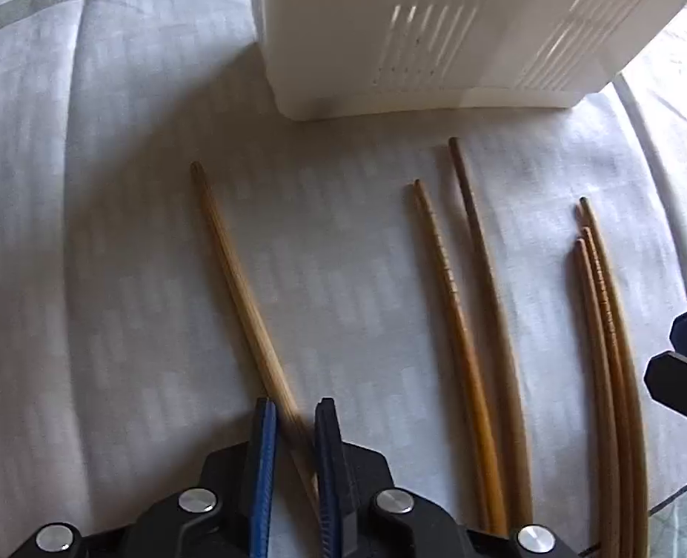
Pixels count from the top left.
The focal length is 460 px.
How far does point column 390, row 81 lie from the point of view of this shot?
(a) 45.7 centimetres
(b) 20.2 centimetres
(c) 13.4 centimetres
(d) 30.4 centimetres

(c) 13.4 centimetres

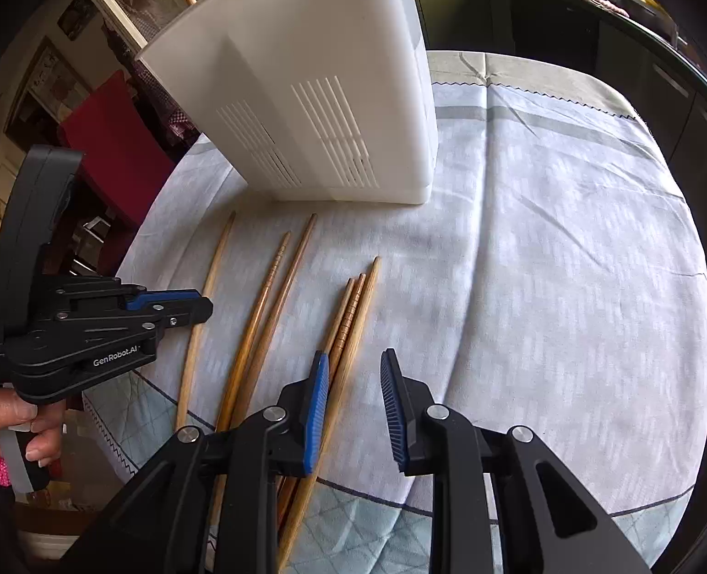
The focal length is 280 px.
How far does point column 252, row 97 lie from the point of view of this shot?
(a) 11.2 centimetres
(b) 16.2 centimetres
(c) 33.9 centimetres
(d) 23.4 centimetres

(a) 11.2 centimetres

